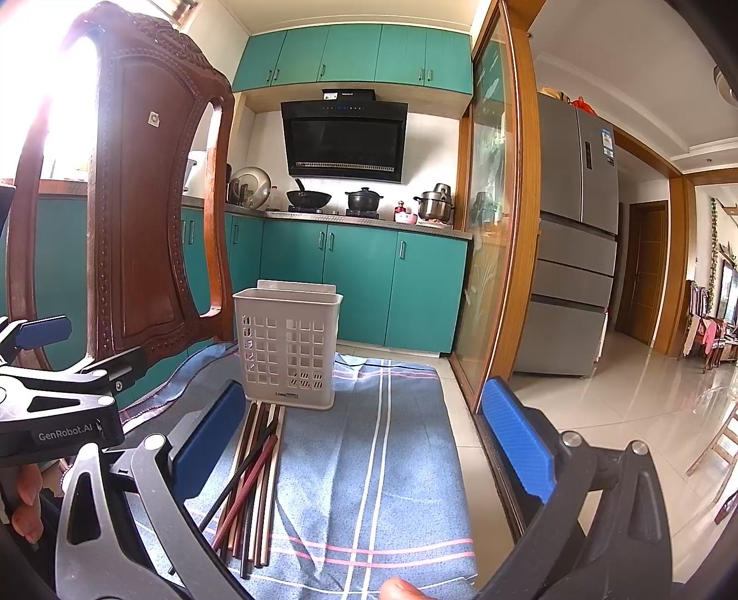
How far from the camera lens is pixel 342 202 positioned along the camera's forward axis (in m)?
1.93

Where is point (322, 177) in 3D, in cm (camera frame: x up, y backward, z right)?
(88.9, -190.9, -31.5)

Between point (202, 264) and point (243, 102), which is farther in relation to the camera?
point (243, 102)

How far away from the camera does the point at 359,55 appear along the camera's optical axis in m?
1.38

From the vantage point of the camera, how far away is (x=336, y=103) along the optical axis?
1.53 metres

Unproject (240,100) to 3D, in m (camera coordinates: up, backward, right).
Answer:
(1.460, -1.558, -0.918)

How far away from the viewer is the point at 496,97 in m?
1.05

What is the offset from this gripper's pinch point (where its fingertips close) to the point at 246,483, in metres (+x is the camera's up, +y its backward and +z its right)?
(-0.131, -0.074, -0.111)

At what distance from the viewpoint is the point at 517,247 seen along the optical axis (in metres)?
0.94

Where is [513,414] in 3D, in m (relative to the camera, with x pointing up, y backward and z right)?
(-0.040, -0.084, 0.052)

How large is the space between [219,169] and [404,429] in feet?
1.68

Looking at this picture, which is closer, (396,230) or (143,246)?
(143,246)

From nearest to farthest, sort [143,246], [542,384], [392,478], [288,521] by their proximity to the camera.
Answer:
[288,521] → [392,478] → [143,246] → [542,384]

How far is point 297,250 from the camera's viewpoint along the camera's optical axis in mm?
1614

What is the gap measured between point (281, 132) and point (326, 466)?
2.30m

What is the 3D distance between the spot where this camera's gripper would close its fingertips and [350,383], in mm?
330

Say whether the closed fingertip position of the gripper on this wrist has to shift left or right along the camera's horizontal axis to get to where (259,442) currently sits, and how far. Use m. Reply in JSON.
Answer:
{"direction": "left", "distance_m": 0.118}

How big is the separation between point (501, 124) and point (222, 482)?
150.9 cm

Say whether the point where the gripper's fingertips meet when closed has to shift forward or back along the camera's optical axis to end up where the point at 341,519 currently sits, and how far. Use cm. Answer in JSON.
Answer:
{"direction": "forward", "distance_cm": 5.7}

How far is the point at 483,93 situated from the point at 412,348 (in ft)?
5.37

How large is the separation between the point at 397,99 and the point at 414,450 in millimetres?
2075

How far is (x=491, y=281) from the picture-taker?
114.6 centimetres

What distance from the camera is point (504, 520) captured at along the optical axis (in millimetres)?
535

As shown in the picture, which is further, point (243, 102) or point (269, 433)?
point (243, 102)

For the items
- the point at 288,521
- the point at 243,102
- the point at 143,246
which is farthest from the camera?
the point at 243,102

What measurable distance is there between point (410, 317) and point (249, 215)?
3.535ft

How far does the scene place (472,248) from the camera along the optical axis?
4.978 feet
